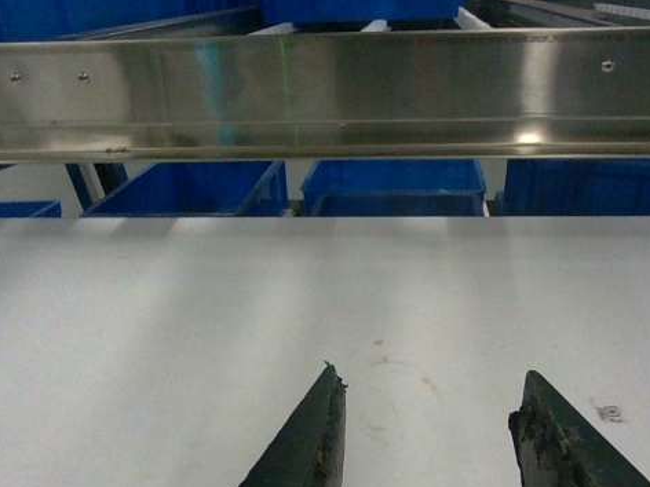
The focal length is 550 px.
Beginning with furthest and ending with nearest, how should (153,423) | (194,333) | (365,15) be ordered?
1. (365,15)
2. (194,333)
3. (153,423)

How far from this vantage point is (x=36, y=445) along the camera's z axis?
35.8cm

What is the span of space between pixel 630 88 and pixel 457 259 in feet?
0.624

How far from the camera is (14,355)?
430 mm

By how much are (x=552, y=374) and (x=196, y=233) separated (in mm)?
351

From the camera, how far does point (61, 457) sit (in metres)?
0.347

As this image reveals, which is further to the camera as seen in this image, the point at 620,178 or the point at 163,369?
the point at 620,178

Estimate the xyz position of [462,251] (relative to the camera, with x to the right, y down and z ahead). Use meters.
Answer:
(0.123, 0.007, 0.484)

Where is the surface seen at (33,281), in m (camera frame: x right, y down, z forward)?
(-0.253, 0.034, 0.510)

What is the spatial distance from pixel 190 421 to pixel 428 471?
15.4cm

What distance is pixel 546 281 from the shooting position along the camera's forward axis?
43.9 cm

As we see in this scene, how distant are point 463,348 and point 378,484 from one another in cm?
12.3

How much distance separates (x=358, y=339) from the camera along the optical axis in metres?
0.404

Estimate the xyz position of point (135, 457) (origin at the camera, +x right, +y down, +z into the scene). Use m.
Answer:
(-0.113, 0.129, 0.339)

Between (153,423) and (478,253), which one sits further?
(478,253)

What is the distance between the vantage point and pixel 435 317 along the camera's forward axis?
16.40 inches

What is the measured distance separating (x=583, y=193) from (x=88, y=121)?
2.076ft

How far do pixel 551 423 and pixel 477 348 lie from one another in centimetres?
31.9

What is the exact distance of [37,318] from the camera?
1.528 ft

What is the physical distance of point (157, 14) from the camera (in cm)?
78.2

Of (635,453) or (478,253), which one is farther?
(478,253)

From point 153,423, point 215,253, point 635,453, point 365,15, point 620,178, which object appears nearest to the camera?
point 635,453

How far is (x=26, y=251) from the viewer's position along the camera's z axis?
21.77 inches
